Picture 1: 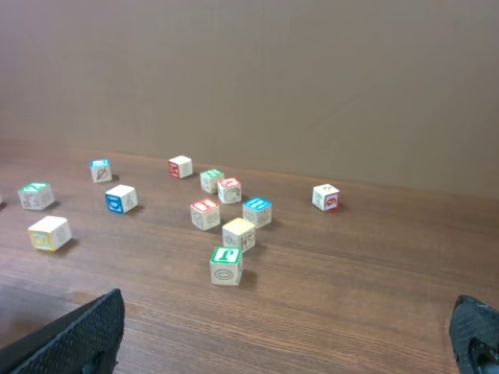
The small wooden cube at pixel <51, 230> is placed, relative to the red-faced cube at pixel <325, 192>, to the left in this shot.
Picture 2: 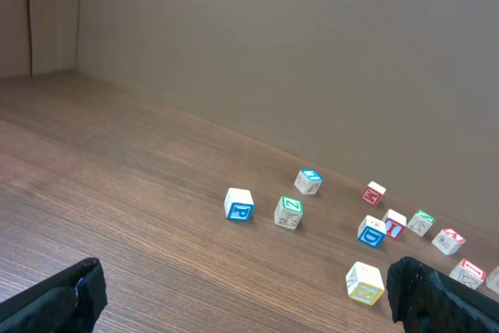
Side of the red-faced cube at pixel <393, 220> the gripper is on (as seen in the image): left
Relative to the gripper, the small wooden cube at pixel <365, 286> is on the right.
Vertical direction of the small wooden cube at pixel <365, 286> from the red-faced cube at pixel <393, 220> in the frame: down
